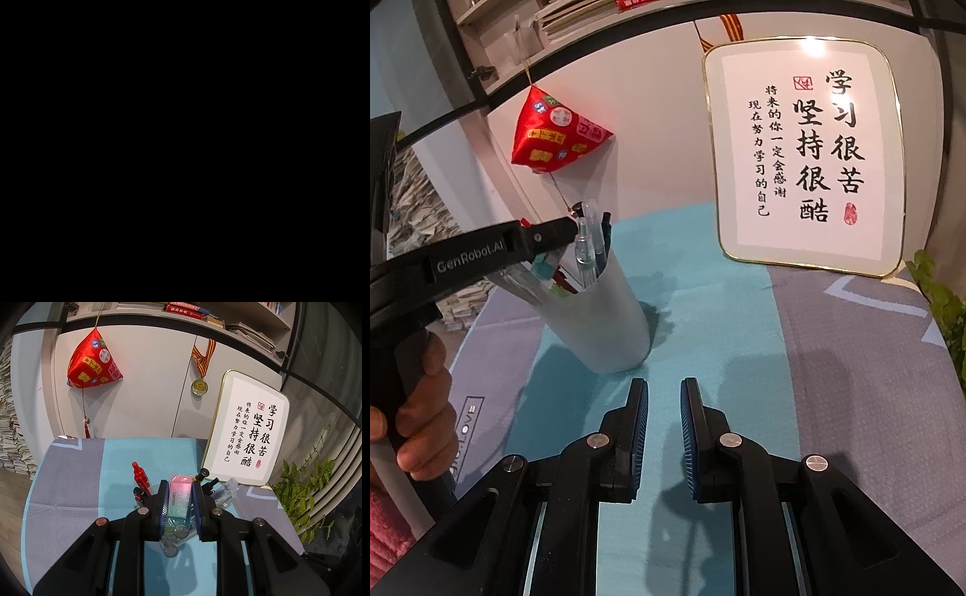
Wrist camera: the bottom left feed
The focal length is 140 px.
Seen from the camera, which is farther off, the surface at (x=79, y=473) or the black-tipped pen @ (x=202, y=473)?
surface at (x=79, y=473)
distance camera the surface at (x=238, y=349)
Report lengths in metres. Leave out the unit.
0.427
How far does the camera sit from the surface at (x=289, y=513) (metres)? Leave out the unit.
0.459
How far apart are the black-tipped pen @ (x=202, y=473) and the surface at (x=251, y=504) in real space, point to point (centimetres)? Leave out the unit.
22.0
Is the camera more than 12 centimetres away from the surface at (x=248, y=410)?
Yep.
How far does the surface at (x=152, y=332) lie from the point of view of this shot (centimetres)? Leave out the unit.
32.1
